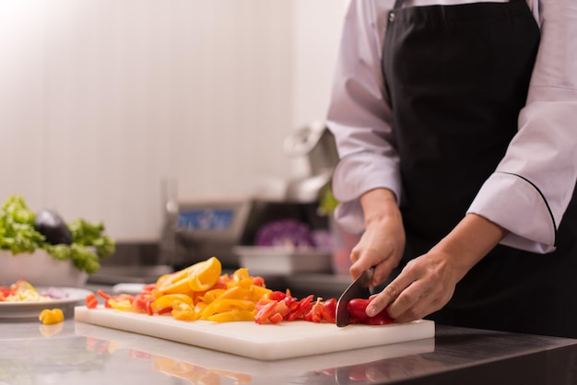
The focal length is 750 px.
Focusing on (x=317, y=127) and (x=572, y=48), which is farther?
(x=317, y=127)

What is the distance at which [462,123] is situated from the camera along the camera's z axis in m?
1.28

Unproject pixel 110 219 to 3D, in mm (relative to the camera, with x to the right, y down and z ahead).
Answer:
(-660, 101, 2758)

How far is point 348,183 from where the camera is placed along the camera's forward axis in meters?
1.36

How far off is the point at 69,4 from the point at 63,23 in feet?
0.26

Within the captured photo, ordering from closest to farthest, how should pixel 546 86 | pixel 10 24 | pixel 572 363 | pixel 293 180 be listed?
pixel 572 363, pixel 546 86, pixel 10 24, pixel 293 180

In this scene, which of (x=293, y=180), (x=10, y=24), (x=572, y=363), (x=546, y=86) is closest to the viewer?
(x=572, y=363)

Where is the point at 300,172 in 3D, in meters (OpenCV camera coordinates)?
(0.06, -0.09, 3.36)

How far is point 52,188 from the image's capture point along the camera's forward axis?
2.59 metres

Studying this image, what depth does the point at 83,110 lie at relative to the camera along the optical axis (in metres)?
2.68

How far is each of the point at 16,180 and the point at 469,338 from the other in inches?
76.3

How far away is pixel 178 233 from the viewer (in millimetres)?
2902

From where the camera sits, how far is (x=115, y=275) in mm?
2436

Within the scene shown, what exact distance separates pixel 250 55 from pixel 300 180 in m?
0.62

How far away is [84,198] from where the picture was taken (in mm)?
2680

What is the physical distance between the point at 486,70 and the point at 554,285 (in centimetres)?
38

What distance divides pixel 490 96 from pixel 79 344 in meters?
0.78

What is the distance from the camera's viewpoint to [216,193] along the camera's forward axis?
3.10 meters

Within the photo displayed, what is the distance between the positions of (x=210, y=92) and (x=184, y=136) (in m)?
0.23

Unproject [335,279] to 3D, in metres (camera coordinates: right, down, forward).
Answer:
(0.15, 0.27, 2.35)

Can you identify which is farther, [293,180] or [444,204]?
[293,180]

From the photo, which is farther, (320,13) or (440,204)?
(320,13)

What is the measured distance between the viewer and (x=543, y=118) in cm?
114
